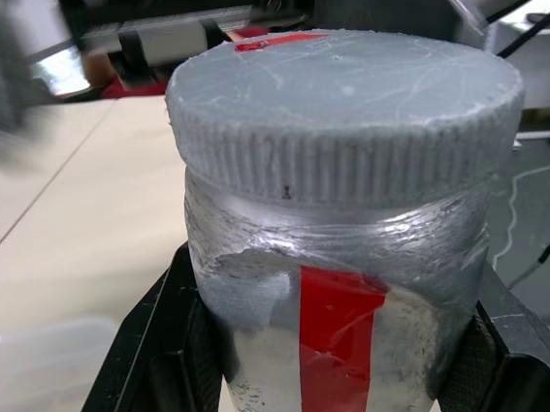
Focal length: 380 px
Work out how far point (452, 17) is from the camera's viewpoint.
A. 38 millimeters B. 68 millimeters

B. 68 millimeters

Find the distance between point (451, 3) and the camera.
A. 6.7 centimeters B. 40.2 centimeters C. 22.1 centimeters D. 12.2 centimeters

A. 6.7 centimeters

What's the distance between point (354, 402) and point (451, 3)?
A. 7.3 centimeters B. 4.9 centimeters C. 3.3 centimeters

A. 7.3 centimeters

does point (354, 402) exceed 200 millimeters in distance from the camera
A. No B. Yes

A. No

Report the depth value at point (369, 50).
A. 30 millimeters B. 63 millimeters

B. 63 millimeters

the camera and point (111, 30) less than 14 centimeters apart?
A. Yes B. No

A. Yes

